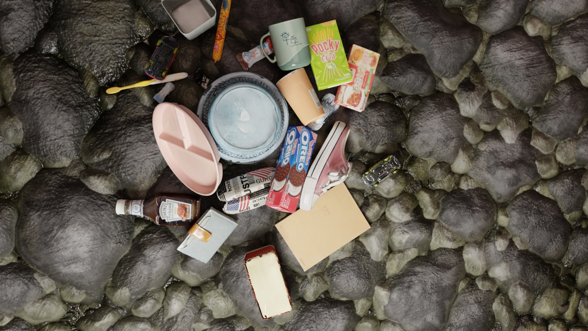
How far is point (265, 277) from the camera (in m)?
1.03
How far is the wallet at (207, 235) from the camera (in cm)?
103.1
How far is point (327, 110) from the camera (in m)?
1.04
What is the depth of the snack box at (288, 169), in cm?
101.5
